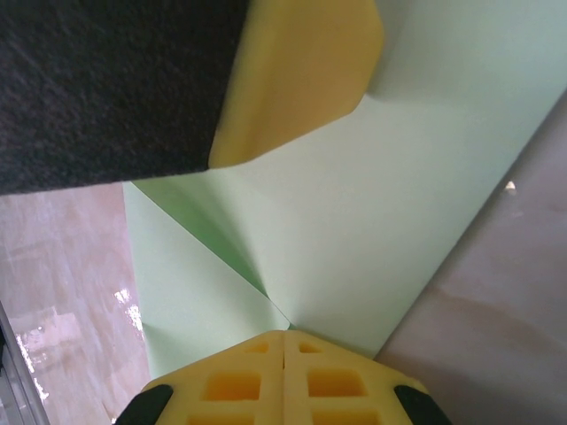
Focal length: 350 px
Operator: What is the Euclidean distance between the spot at [253, 176] and the paper at [372, 221]?
Robot: around 38 mm
Operator: Length of the straight line joining the spot at [398, 351] and the spot at [86, 72]?
Robot: around 78 mm
Operator: Which is more close to camera, the spot at [86, 72] or the spot at [398, 351]?
Robot: the spot at [86, 72]
Operator: Tell me the distance between the camera and the paper at [372, 221].
Robot: around 80 mm
Operator: the depth at the spot at [214, 336]?
Robot: around 116 mm
